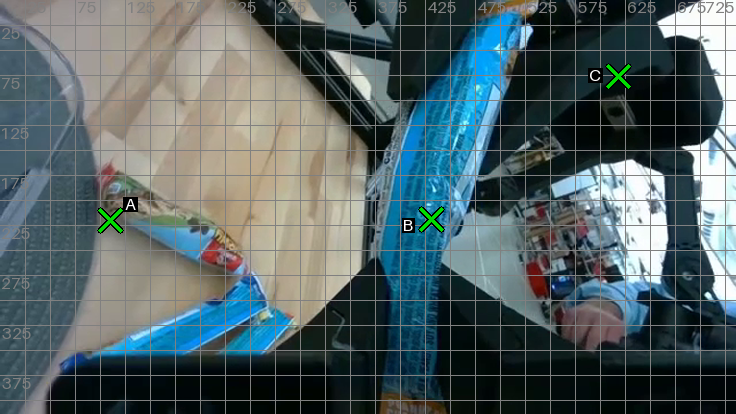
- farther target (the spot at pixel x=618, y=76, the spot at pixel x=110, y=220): The spot at pixel x=110, y=220
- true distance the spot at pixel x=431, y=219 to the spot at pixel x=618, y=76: 9.1 cm
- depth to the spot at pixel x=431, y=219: 9.2 cm
